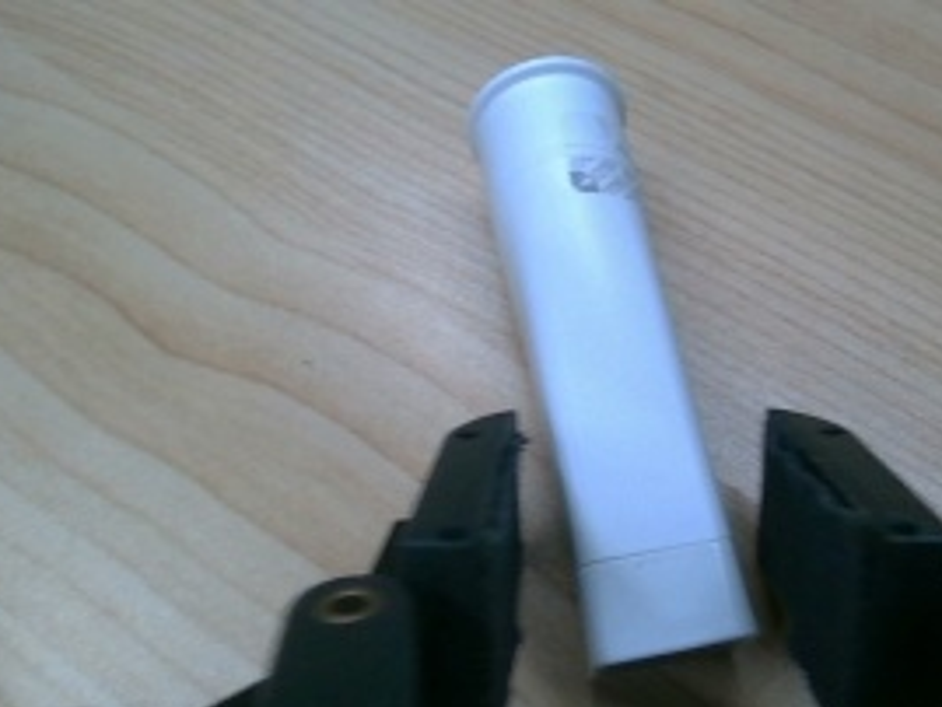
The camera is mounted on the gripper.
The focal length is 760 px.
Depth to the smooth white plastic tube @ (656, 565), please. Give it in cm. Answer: Approximately 8.9 cm.
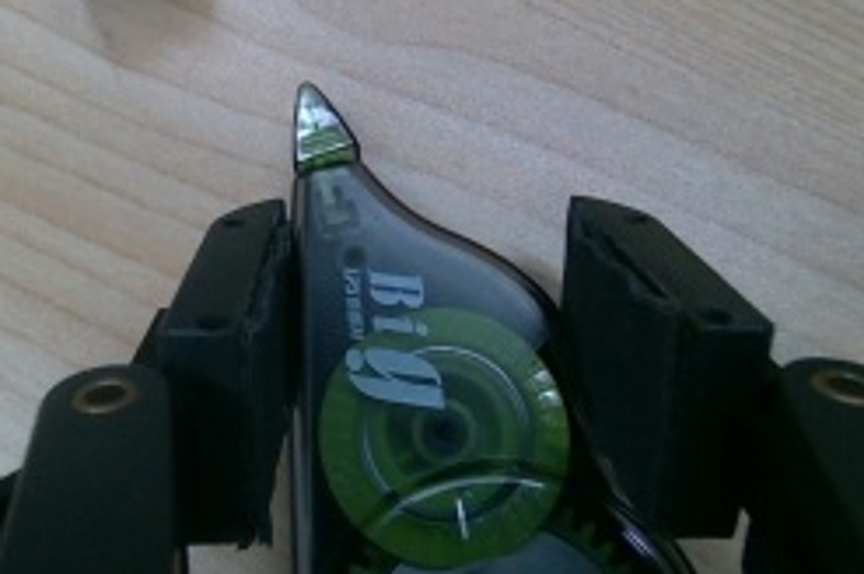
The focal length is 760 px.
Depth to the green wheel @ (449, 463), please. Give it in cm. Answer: Approximately 7.8 cm.
